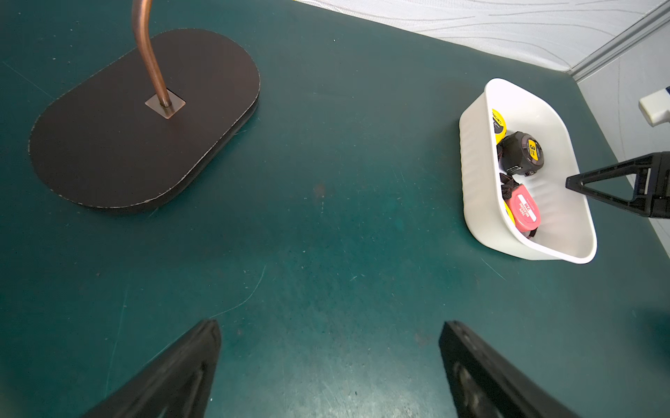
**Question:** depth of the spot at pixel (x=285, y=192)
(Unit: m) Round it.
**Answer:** Approximately 0.25 m.

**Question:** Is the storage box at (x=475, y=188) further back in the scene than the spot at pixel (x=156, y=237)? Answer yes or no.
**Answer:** yes

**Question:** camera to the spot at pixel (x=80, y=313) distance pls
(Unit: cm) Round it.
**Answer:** About 18 cm.

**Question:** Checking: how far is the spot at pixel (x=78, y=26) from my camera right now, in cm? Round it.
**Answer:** Its depth is about 24 cm.

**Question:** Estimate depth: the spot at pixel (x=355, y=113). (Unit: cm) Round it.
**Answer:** It's 32 cm away.

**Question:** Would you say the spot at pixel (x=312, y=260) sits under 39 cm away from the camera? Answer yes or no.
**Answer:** yes

